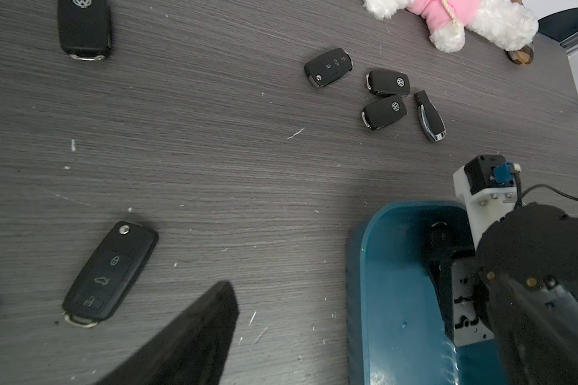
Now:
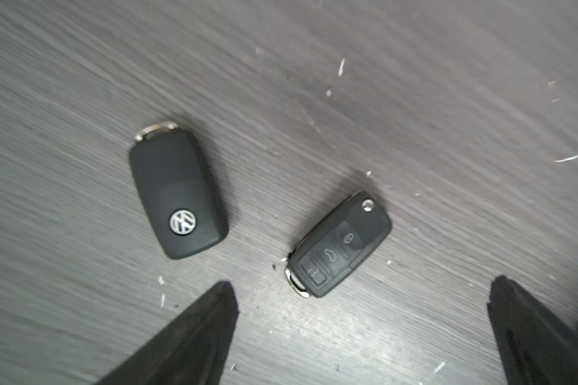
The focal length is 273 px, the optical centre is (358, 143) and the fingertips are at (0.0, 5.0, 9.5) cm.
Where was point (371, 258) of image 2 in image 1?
[156, 269]
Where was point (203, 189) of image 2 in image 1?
out of view
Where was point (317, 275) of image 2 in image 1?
[94, 302]
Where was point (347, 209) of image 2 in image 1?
[107, 240]
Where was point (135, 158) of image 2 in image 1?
out of view
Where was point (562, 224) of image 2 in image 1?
[310, 175]
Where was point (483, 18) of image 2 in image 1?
[190, 71]
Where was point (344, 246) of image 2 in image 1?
[112, 268]
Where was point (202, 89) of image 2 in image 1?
out of view
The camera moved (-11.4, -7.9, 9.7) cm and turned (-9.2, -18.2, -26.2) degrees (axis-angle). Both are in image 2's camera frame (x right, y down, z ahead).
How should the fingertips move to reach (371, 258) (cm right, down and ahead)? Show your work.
In image 1: (156, 269)
Lens distortion: small
Corrected for the turn = (156, 269) rotated by (9.2, 18.2, 26.2) degrees = (252, 141)
Shift in x = 252 − 371 = -119 px
Pixels from centre = 252 − 358 = -106 px
Depth = (focal length × move right − pixels from centre × move ahead) / shift = (273 × (-11.4) − (-106) × 9.7) / (-119) = (-3112.2 − (-1028.2)) / (-119) = -2084 / (-119) = 17.5 cm
Right of the camera ≈ 0.9 cm
Down from the camera ≈ 6.9 cm
From the fingertips = (right, down, depth) − fingertips = (0.9, 6.9, 17.5) − (0.0, 5.0, 9.5) = (0.9, 1.9, 8.0) cm
Between the fingers? no
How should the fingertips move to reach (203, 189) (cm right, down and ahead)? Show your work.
In image 1: out of view, so can't triangulate
Depth ≈ 14.7 cm
Right of the camera ≈ -8.3 cm
Down from the camera ≈ 2.3 cm
From the fingertips = (right, down, depth) − fingertips = (-8.3, 2.3, 14.7) − (0.0, 5.0, 9.5) = (-8.3, -2.7, 5.2) cm
Between the fingers? no
